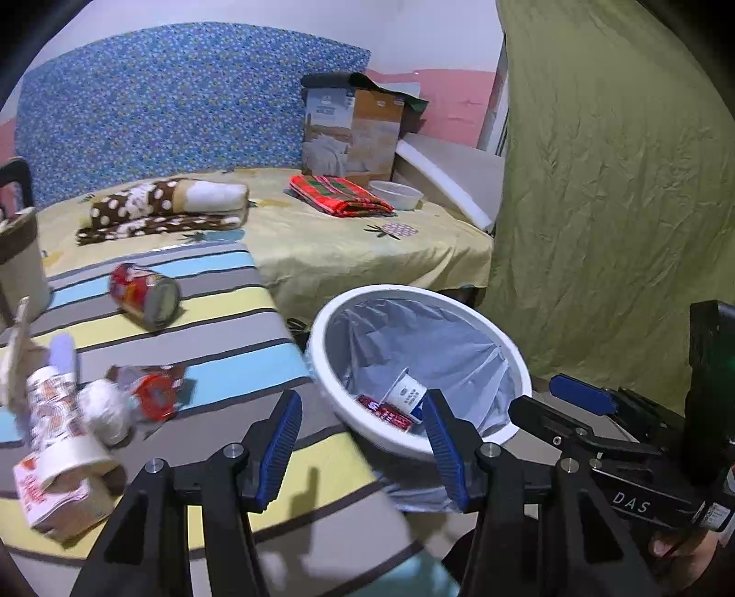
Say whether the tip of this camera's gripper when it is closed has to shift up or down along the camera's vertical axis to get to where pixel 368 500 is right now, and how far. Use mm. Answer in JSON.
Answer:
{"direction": "down", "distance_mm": 80}

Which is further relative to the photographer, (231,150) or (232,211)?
(231,150)

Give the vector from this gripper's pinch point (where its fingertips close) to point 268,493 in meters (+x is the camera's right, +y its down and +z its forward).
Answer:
(-0.027, 0.014, -0.065)

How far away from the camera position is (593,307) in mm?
723

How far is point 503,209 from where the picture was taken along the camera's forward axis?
86.1cm

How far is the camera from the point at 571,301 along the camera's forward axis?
774 mm

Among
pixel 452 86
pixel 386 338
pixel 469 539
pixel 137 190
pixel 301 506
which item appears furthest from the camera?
pixel 452 86

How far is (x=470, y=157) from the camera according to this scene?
3.097ft

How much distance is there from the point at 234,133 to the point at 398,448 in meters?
1.456

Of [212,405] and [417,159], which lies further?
[417,159]

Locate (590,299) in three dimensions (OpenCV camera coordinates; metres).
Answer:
(0.762, -0.075, 0.723)

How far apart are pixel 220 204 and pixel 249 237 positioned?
13.1cm

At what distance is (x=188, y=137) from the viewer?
0.903 m

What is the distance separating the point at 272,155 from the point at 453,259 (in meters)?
1.075

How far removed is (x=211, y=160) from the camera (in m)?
1.048

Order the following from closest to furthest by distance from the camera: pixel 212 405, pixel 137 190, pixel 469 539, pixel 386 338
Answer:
1. pixel 212 405
2. pixel 469 539
3. pixel 386 338
4. pixel 137 190

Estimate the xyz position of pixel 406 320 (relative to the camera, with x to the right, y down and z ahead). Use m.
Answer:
(0.058, -0.001, 0.387)

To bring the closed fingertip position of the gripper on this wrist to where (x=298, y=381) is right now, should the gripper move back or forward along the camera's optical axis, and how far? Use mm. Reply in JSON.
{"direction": "forward", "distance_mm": 92}

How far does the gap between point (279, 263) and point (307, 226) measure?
0.201m

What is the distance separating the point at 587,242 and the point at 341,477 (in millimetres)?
972

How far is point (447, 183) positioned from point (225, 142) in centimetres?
105.5

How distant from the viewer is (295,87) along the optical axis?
1.025 meters

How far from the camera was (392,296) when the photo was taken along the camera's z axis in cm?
36.9

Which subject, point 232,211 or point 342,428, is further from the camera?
point 232,211

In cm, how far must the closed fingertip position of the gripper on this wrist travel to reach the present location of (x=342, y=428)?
8.4

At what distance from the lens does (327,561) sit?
4.60 inches

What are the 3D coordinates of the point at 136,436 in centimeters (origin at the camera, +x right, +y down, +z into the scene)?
(-16.4, 8.2, 14.1)
